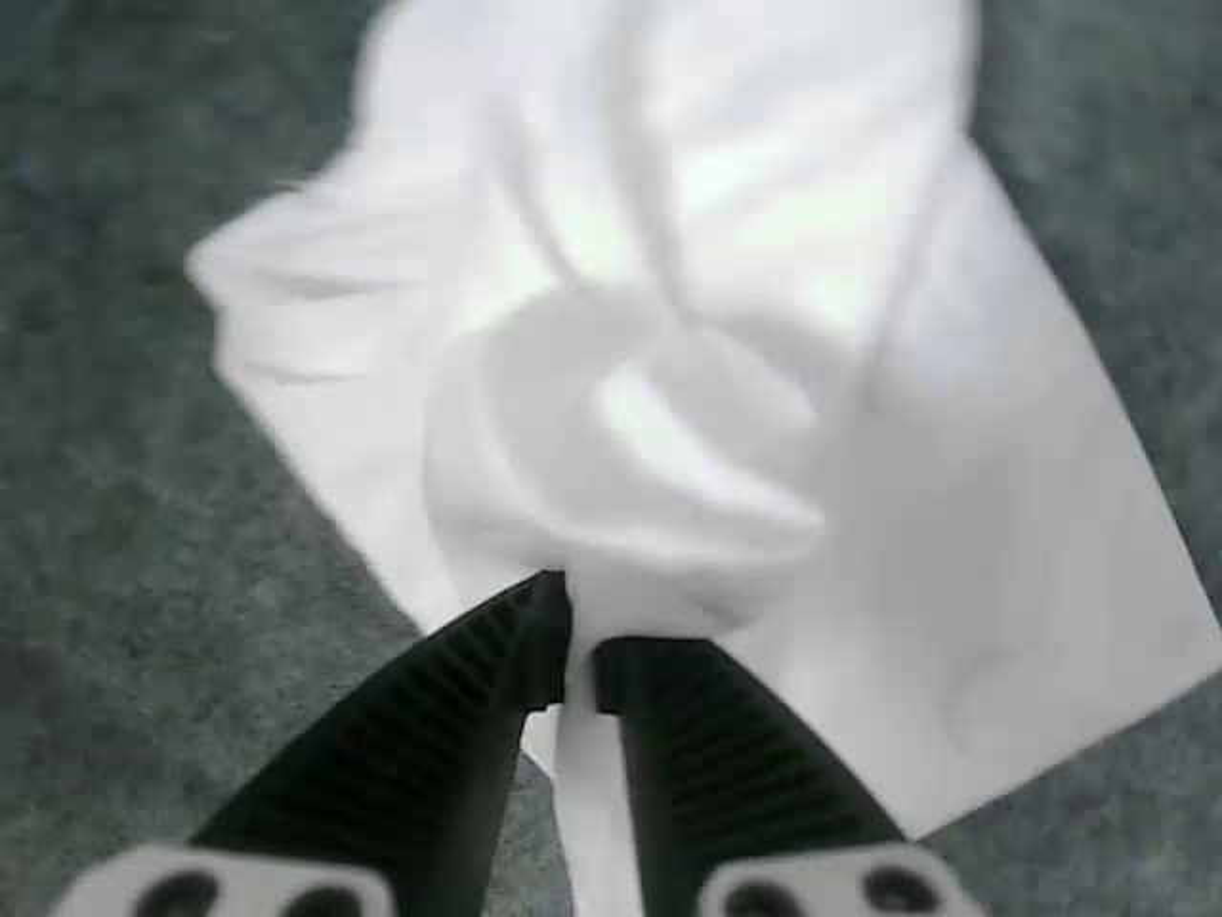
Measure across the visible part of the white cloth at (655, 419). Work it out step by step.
True size ≈ 13.8 cm
Opposite edges: (351, 540), (1044, 266)
Size in the image = sqrt((1044 - 351)^2 + (540 - 266)^2) = 745 px
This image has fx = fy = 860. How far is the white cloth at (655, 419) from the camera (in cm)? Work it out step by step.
Distance from the camera = focal length * true size / size in the image = 860 * 13.8 / 745 = 15.9 cm
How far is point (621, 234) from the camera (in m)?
0.141
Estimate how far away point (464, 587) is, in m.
0.165
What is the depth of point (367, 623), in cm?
18.0
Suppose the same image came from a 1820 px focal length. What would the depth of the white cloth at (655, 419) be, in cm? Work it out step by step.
Distance from the camera = focal length * true size / size in the image = 1820 * 13.8 / 745 = 33.7 cm
